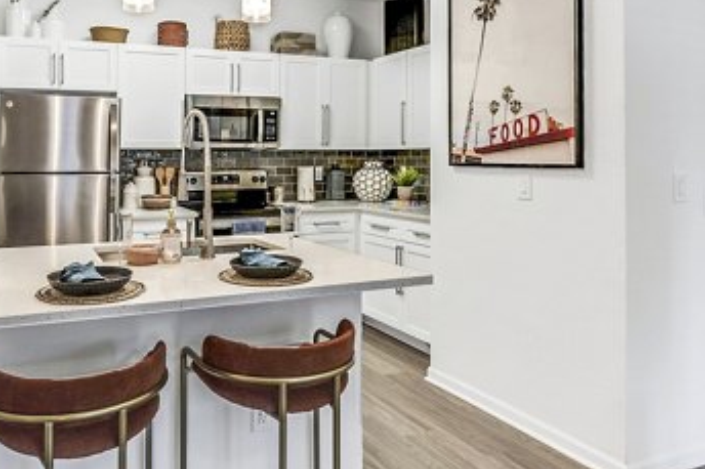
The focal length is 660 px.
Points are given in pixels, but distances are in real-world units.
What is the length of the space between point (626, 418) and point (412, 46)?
318 centimetres

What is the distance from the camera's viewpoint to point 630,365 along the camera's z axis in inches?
107

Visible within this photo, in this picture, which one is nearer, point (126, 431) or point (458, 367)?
point (126, 431)

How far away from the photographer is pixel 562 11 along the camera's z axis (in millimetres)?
2859

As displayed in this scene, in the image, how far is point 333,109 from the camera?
5.32 meters

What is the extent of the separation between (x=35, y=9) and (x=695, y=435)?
4.64m

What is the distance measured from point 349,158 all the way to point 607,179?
3.23 meters

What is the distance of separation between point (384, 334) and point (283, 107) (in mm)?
1905

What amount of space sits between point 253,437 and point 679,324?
183 cm

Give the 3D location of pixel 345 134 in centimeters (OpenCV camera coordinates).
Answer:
(-7, -82, 541)

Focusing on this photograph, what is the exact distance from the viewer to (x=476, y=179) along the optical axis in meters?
3.43

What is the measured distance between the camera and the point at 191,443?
2027 millimetres

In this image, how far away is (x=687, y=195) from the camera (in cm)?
283

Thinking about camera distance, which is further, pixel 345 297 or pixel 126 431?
pixel 345 297

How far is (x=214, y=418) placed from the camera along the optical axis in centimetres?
206

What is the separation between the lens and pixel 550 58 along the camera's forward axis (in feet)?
9.62

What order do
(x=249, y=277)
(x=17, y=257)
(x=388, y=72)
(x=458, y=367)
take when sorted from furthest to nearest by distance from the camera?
(x=388, y=72) → (x=458, y=367) → (x=17, y=257) → (x=249, y=277)

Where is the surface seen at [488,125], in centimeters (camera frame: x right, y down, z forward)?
(65, -53, 330)

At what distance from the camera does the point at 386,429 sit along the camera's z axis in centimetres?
315

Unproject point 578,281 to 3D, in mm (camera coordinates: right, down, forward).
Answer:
(946, 199, 2899)

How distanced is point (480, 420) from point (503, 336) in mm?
422

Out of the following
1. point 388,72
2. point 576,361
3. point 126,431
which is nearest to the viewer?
point 126,431

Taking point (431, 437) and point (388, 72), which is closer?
point (431, 437)
